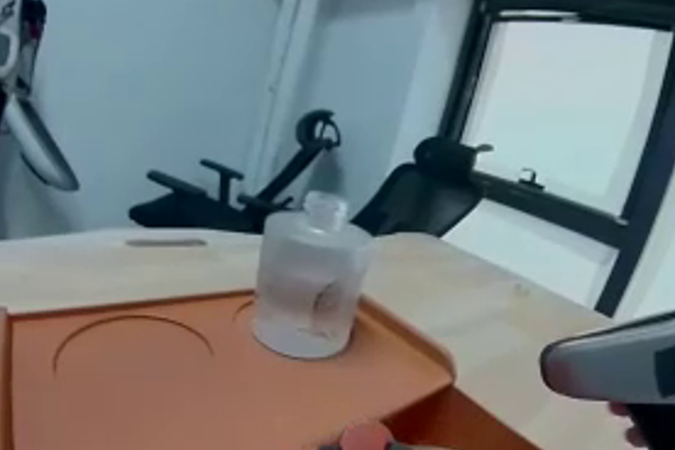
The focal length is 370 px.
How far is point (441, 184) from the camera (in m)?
1.24
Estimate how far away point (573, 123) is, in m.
1.24
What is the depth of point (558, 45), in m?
1.23
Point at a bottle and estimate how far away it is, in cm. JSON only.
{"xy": [306, 277], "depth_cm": 19.4}
